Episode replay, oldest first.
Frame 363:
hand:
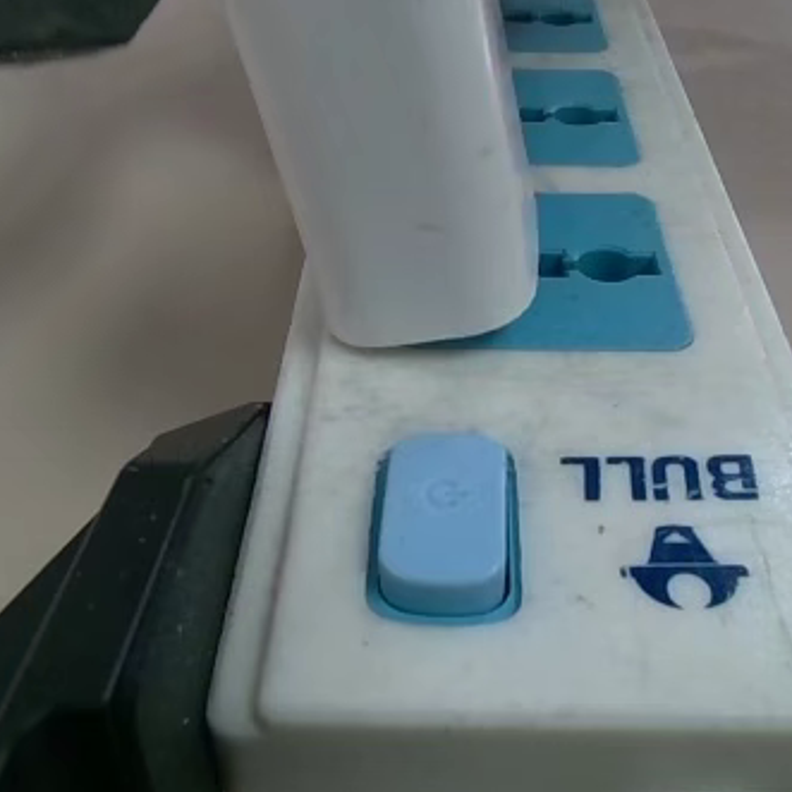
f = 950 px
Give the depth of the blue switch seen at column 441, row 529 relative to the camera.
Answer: 3.2 inches.
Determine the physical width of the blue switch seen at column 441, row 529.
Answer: 0.5 inches.
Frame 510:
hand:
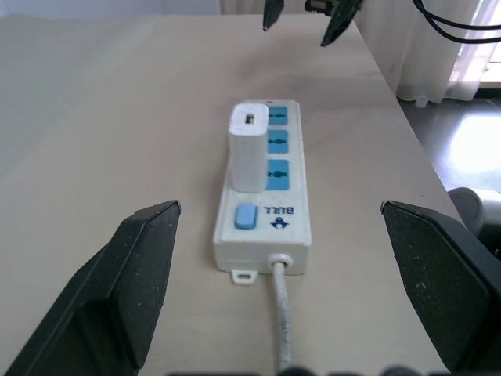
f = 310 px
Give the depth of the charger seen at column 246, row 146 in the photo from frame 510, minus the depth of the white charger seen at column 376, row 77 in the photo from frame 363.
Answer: 3.8 inches.
